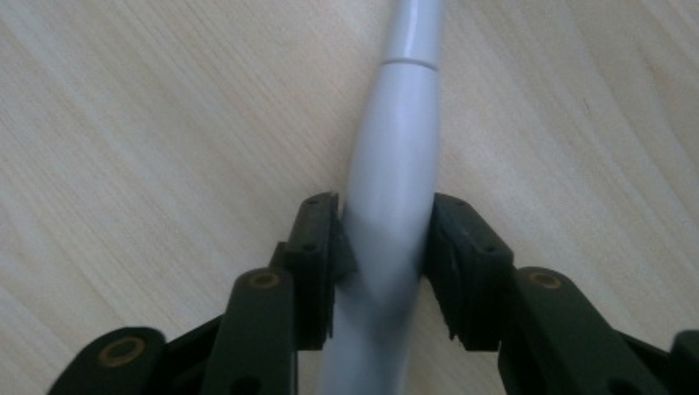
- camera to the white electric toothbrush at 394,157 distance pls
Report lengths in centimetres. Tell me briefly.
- About 8.3 centimetres from the camera.
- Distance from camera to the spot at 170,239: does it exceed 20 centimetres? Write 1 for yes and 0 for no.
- 0
